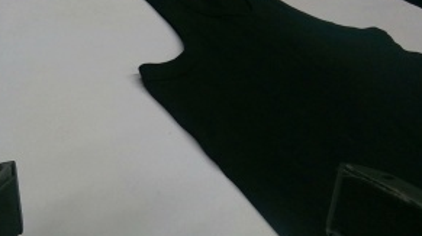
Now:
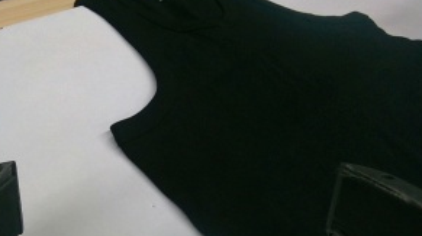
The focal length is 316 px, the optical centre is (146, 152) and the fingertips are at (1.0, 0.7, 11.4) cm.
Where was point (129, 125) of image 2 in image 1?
[155, 69]
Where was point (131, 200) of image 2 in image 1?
[149, 132]
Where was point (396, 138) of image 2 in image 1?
[403, 122]
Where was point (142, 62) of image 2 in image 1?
[172, 30]
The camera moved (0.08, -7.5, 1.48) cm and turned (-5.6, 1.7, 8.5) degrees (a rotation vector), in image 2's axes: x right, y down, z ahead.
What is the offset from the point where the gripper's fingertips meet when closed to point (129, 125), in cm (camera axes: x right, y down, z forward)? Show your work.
Match in image 1: (155, 69)
Lens distortion: small
With the camera's turn undone = (155, 69) rotated by (5.6, -1.7, -8.5) degrees = (131, 35)
Parallax in y = 35 - 125 = -90 px
Pixels from centre = 35 - 152 = -117 px
Depth = (focal length × move down - pixels from centre × move ahead) / parallax = (316 × (-7.5) - (-117) × 1.48) / (-90) = (-2370 - (-173.16)) / (-90) = -2196.84 / (-90) = 24.4 cm
Right of the camera = (x - centre x) × depth / focal length = (129 - 146) × 24.4 / 316 = -1.3 cm
Down from the camera = (y - centre y) × depth / focal length = (125 - 152) × 24.4 / 316 = -2.1 cm
From the fingertips = (right, down, depth) - fingertips = (-1.3, -2.1, 24.4) - (1.0, 0.7, 11.4) = (-2.3, -2.8, 13.0) cm
Between the fingers? no
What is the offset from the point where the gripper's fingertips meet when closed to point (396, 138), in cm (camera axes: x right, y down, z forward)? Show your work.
Match in image 1: (403, 122)
Lens distortion: small
With the camera's turn undone = (403, 122) rotated by (5.6, -1.7, -8.5) degrees = (383, 54)
Parallax in y = 54 - 138 = -84 px
Pixels from centre = 54 - 152 = -98 px
Depth = (focal length × move down - pixels from centre × move ahead) / parallax = (316 × (-7.5) - (-98) × 1.48) / (-84) = (-2370 - (-145.04)) / (-84) = -2224.96 / (-84) = 26.5 cm
Right of the camera ≈ 21.3 cm
Down from the camera ≈ -1.2 cm
From the fingertips = (right, down, depth) - fingertips = (21.3, -1.2, 26.5) - (1.0, 0.7, 11.4) = (20.3, -1.9, 15.1) cm
Between the fingers? no
